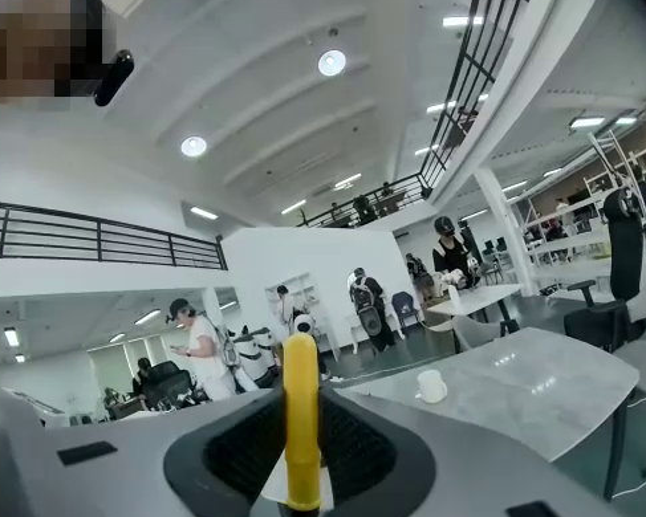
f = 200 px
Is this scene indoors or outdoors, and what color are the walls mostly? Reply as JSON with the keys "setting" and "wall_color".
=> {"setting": "indoors", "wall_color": "white"}
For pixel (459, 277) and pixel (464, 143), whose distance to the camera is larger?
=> pixel (464, 143)
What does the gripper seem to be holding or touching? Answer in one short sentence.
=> It seems to be holding an upright yellow object shaped like a rod or handle.
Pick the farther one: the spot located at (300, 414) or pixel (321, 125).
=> pixel (321, 125)
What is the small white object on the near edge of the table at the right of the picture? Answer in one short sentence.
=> It is a white cup.
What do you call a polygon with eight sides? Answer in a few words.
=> An octagon
